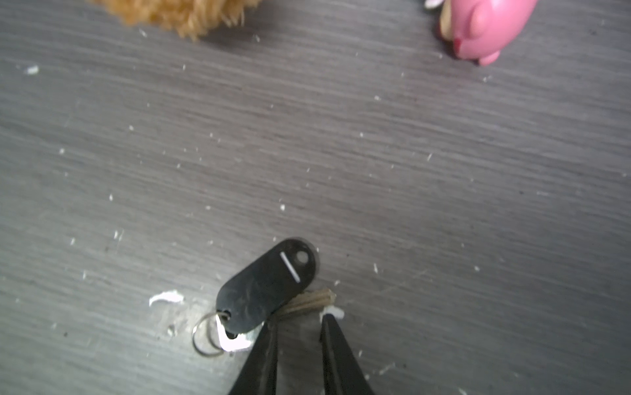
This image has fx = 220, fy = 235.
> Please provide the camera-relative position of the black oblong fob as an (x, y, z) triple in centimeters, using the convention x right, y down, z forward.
(-0.9, 3.0, 9.6)
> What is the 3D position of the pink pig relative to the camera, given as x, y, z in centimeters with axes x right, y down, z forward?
(7.1, -6.4, 8.7)
